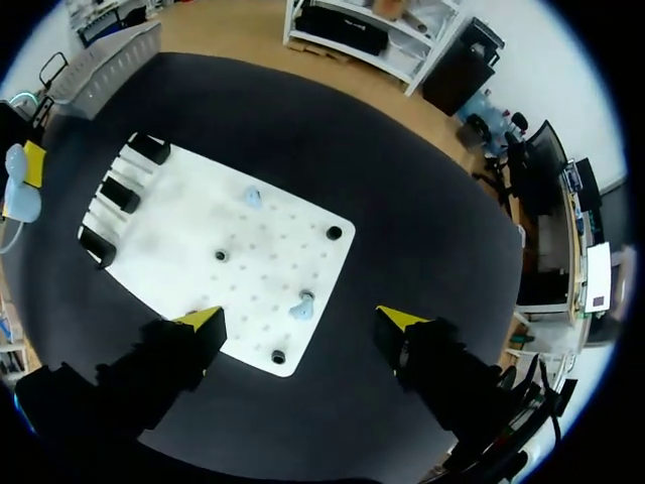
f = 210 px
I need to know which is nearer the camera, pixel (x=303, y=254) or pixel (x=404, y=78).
pixel (x=303, y=254)

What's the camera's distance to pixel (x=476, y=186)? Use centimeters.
25.7cm

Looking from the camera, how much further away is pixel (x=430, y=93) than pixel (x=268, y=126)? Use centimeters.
107.8cm

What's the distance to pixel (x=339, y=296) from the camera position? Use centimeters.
19.0cm

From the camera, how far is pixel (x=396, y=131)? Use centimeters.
24.7cm

